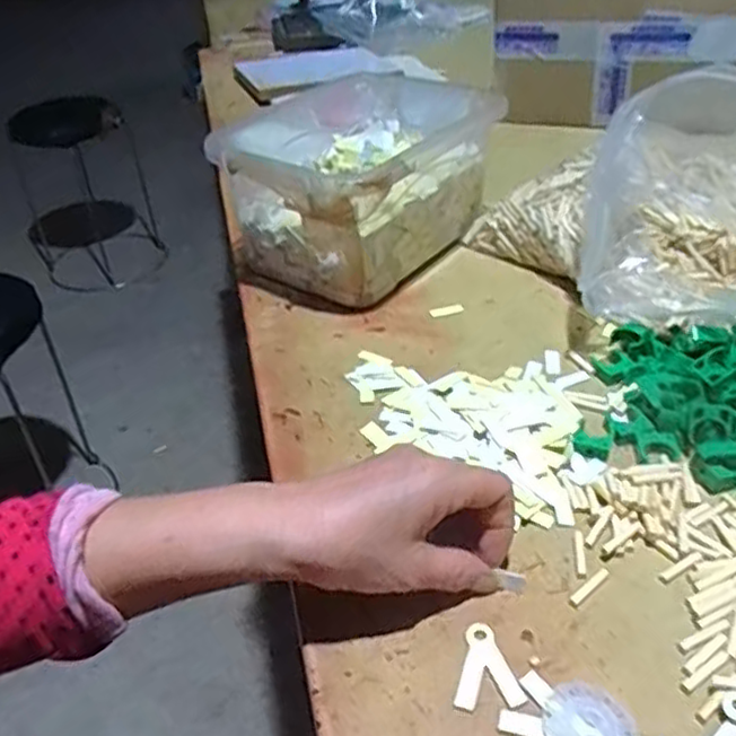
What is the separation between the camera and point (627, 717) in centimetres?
33.4

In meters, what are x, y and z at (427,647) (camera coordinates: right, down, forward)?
(0.029, 0.138, 0.371)

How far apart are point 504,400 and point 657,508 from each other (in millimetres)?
119

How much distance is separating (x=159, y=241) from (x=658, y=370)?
188.6 cm

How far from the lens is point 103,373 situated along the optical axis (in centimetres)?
169.6

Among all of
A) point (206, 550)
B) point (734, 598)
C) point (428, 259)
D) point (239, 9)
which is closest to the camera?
point (206, 550)

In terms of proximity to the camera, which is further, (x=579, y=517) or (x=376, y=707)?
(x=579, y=517)

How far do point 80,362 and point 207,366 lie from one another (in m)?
0.281

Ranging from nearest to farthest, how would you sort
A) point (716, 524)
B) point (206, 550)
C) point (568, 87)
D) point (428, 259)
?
point (206, 550)
point (716, 524)
point (428, 259)
point (568, 87)

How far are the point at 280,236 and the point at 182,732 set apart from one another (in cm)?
78.0

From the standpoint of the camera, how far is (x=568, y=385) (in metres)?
0.531

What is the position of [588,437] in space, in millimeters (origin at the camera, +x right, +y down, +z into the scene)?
(141, 44, 479)

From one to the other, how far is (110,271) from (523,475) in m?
1.763

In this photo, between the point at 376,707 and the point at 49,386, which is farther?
the point at 49,386

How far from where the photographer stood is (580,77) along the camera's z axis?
106.1 centimetres

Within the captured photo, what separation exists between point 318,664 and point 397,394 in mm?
210

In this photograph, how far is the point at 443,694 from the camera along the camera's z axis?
35.0cm

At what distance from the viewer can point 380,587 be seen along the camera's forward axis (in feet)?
1.163

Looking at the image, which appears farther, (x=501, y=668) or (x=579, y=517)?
(x=579, y=517)

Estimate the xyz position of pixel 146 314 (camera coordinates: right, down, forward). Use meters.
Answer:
(-0.523, -0.126, 1.766)

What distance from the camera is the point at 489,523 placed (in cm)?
39.2

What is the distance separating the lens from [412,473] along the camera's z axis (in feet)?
1.185

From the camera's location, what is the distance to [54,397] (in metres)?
1.691
